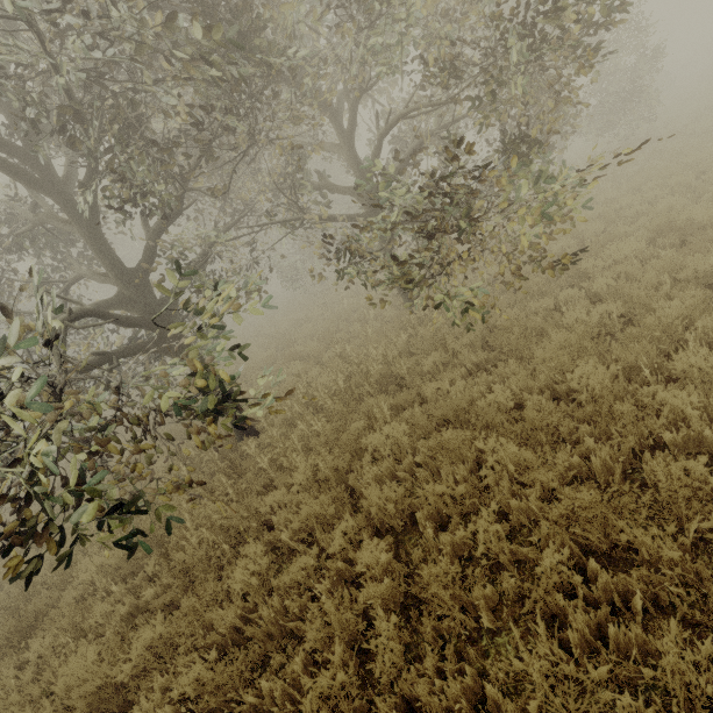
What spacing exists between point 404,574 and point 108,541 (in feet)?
19.3

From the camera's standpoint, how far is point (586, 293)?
7.49m

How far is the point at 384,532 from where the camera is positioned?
188 inches

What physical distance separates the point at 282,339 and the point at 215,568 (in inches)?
482

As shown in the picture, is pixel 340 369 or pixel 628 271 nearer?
pixel 628 271

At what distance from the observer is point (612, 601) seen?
2.97m

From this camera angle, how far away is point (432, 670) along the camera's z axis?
2974mm

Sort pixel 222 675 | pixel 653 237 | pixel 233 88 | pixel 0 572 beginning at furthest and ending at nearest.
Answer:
pixel 0 572
pixel 653 237
pixel 233 88
pixel 222 675

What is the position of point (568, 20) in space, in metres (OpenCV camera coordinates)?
(2.72, -4.31, 4.70)

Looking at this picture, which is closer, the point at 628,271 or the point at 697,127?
the point at 628,271

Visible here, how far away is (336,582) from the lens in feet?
14.2

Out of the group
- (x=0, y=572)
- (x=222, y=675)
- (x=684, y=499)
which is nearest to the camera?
(x=684, y=499)

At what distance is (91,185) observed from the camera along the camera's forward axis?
646cm

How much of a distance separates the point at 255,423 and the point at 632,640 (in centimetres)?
779

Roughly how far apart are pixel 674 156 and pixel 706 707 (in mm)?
15099

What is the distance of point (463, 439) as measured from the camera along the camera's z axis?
510cm

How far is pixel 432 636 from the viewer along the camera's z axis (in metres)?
3.28

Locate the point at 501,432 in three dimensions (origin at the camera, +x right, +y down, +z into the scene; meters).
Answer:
(1.94, 1.01, 4.92)

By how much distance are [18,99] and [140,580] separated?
7345mm

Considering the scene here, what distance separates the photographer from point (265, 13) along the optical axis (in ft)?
19.1

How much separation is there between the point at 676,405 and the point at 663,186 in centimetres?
931

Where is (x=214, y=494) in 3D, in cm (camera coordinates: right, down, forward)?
(-238, 233, 633)

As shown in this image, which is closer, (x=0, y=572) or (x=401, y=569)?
(x=401, y=569)
